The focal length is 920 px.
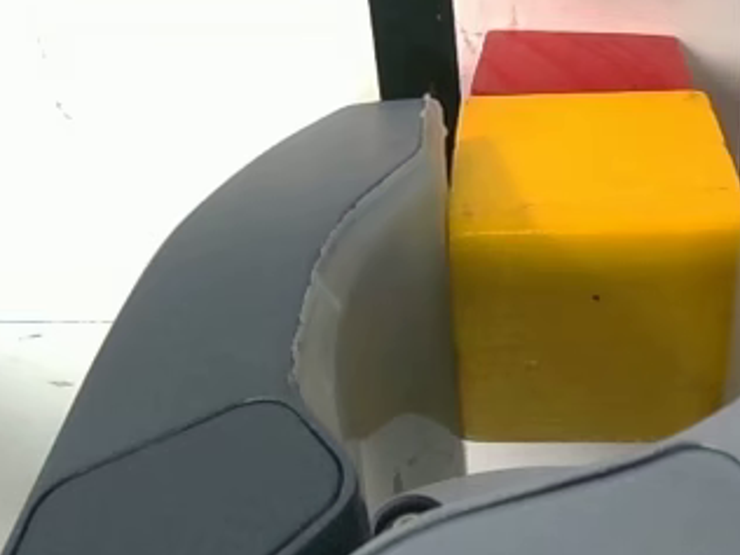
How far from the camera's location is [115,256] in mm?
241

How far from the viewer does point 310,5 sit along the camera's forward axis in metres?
0.196

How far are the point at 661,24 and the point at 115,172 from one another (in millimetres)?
133

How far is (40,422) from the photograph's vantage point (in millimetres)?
277

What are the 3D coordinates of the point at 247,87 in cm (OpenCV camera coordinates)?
(-2.8, -4.3, 20.9)

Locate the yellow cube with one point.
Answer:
(591, 258)

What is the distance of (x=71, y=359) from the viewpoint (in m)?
0.262

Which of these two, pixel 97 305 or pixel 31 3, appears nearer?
pixel 31 3

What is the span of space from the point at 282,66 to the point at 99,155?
0.053 metres

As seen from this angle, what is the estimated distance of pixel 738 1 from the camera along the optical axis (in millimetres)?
178

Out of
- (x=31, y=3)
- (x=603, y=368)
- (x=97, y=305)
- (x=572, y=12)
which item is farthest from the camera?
(x=97, y=305)

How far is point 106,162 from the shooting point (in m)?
0.226

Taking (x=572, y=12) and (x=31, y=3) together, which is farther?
(x=31, y=3)

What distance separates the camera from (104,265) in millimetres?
243

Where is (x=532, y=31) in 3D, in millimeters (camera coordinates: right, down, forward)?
(35, -52, 189)

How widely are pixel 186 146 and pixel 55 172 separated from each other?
36 mm

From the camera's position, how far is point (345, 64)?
0.660ft
